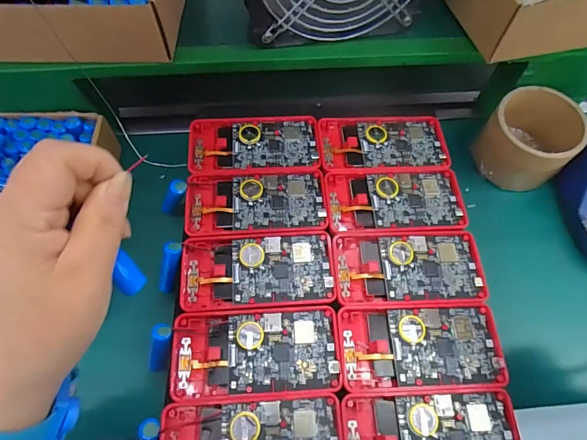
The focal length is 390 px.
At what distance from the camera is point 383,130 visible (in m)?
0.38

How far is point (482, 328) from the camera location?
1.005ft

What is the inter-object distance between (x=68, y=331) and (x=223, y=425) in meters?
0.14

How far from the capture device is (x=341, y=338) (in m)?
0.30

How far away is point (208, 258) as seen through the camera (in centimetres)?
32.8

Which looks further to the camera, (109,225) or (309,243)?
(309,243)

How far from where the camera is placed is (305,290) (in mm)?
316

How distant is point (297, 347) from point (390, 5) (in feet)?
0.94

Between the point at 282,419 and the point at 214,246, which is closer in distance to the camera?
the point at 282,419

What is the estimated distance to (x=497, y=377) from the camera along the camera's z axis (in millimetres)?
291

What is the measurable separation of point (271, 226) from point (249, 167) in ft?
0.21

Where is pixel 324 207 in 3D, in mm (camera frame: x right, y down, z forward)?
(28, -11, 349)

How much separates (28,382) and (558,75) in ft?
1.50

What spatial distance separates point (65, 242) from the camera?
0.17 m

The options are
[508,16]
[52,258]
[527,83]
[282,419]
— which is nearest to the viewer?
[52,258]

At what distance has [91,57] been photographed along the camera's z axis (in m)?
0.31

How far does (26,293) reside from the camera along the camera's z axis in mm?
158

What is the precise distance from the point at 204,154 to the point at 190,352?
18.0 cm

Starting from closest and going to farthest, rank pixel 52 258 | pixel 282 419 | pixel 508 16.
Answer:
pixel 52 258, pixel 282 419, pixel 508 16

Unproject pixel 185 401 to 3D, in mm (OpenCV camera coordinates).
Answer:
(-75, 127, 273)

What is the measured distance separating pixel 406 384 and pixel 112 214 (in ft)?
0.75

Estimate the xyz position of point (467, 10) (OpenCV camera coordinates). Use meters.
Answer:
(0.154, -0.185, 0.346)
